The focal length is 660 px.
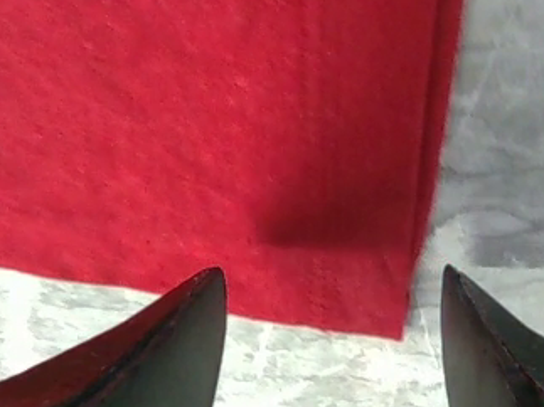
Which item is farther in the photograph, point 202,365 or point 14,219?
point 14,219

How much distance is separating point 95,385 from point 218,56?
0.073 m

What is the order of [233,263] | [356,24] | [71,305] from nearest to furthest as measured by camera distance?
[356,24] < [233,263] < [71,305]

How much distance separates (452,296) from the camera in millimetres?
128

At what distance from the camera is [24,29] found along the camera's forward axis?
5.66 inches

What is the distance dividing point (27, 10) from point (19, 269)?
0.085 m

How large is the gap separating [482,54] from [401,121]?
0.071 feet

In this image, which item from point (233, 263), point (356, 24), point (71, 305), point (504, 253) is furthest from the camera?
point (71, 305)

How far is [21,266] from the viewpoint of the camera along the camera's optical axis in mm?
197

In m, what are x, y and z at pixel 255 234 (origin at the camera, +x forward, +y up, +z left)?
(0.165, -0.008, 0.004)

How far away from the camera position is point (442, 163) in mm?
137

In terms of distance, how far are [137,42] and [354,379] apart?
0.114 metres

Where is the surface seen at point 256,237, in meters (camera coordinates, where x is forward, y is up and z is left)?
(0.166, -0.009, 0.003)

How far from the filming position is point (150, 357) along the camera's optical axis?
0.325 feet

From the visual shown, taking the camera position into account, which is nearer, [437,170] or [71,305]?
[437,170]

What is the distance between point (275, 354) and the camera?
0.197 metres

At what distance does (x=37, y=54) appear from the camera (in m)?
0.147

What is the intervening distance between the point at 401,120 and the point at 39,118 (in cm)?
8.3

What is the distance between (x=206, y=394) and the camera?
5.20 inches

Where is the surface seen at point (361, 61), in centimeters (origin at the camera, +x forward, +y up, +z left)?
(12.6, 2.7, -1.7)

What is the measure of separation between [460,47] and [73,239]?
0.115m

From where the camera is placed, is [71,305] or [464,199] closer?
[464,199]

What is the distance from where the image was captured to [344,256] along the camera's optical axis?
6.34 inches
